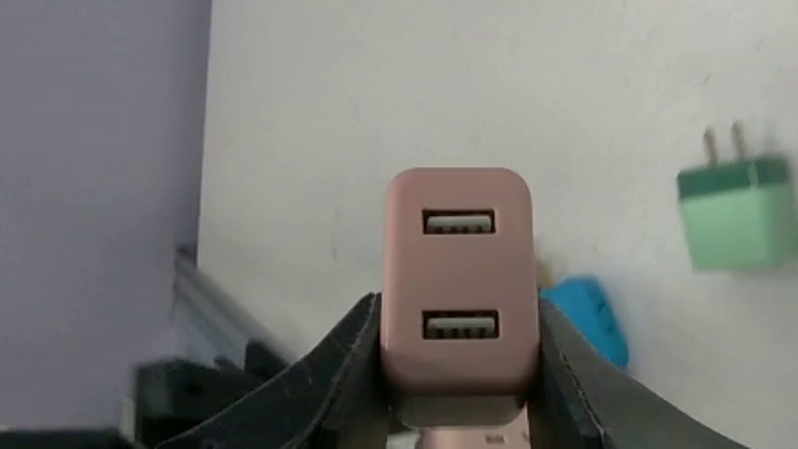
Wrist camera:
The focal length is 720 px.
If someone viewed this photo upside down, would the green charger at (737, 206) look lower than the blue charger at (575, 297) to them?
yes
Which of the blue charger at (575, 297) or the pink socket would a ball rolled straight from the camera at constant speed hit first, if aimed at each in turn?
the pink socket
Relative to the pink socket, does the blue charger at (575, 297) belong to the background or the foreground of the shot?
the background
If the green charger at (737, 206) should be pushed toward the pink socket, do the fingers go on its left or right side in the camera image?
right
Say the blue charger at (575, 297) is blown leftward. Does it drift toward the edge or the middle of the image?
the middle
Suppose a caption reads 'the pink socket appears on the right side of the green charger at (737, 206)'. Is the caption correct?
no
